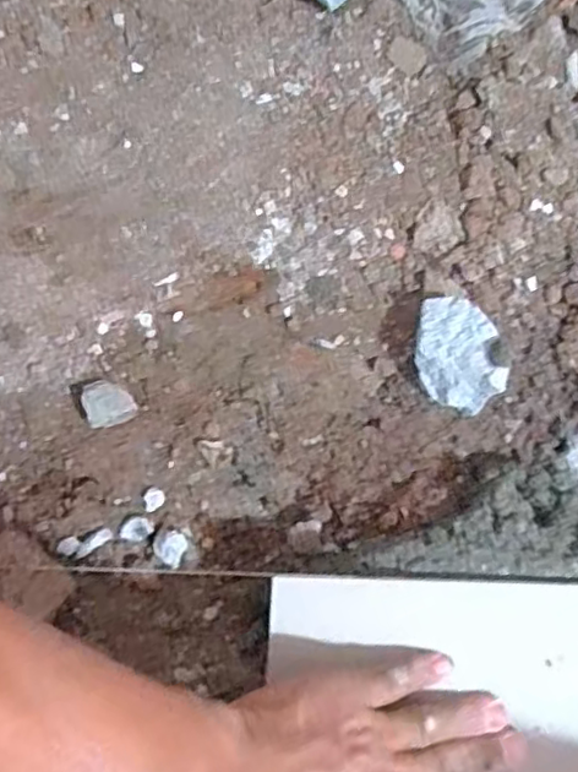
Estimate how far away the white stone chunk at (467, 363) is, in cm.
45.7
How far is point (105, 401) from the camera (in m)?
0.44
